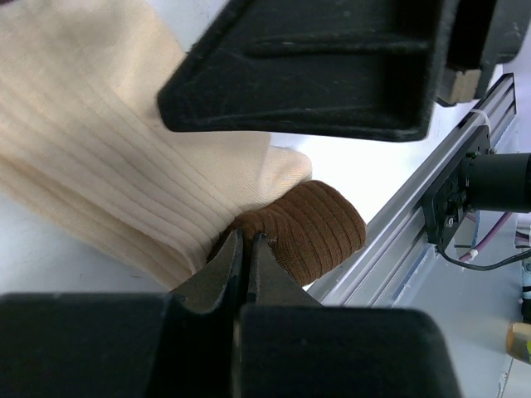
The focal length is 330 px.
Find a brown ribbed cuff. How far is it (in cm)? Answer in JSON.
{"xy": [319, 232], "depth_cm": 15.6}
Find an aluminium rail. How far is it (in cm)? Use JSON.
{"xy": [415, 215], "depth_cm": 30.4}
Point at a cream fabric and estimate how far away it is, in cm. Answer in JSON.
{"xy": [99, 149], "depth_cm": 11.4}
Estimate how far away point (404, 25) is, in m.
0.09
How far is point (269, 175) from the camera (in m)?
0.17
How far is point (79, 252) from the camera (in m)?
0.12
